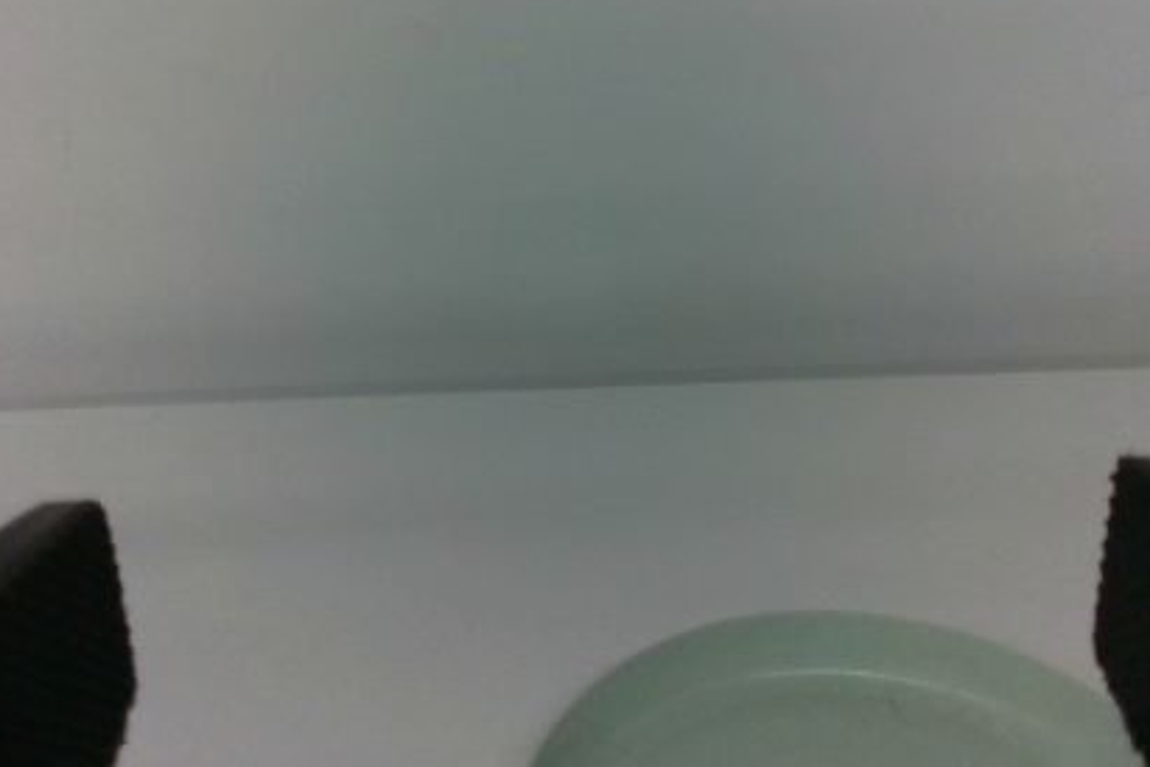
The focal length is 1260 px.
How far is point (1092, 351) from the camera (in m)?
0.699
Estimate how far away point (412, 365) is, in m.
0.688
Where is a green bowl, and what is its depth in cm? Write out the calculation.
Location: (838, 698)
Endpoints: (586, 688), (1089, 688)
Size in the image = 1089 − 586 = 503 px
Actual size ≈ 15.8 cm
Distance = focal length × actual size ÷ size in the image = 1260 × 15.8 ÷ 503 = 39.6 cm
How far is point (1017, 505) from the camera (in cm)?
51.6
